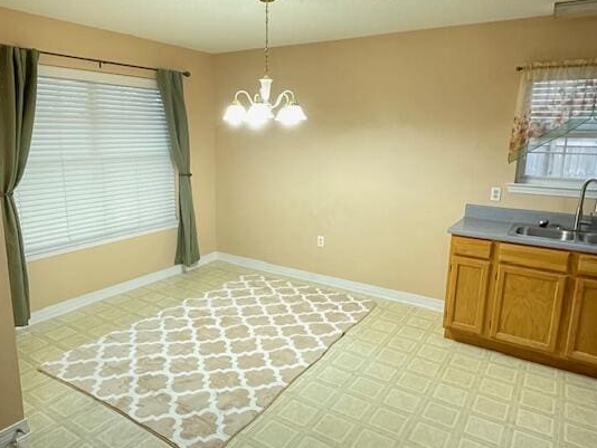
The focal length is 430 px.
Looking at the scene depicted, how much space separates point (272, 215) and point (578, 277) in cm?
301

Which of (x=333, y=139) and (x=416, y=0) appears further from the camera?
(x=333, y=139)

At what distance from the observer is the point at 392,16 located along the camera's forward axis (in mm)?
3329

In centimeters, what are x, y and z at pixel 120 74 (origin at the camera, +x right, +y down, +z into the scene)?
(-168, -141, 397)

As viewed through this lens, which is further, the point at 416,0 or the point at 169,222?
the point at 169,222

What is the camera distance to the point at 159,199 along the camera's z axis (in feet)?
15.2

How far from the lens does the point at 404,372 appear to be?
305 centimetres

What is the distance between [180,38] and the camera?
413cm

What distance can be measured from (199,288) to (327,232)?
1.47 m

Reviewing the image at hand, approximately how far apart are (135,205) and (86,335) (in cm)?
146

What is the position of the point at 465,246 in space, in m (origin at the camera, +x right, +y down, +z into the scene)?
(1.26, 0.17, 3.32)

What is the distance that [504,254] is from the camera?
316 cm

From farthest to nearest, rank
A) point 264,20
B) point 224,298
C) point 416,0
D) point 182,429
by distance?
point 224,298
point 264,20
point 416,0
point 182,429

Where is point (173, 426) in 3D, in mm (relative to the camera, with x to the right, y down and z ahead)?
(-704, 1139, 2417)

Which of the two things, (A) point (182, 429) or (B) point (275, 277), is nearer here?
(A) point (182, 429)

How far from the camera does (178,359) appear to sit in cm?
313

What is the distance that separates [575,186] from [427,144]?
1.17 metres

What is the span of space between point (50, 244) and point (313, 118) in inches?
109

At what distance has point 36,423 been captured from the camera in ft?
7.85

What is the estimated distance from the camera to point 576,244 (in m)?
2.92

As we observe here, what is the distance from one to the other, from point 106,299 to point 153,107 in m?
2.01

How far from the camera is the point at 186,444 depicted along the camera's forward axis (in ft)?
7.50

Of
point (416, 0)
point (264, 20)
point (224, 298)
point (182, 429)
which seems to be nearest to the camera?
point (182, 429)
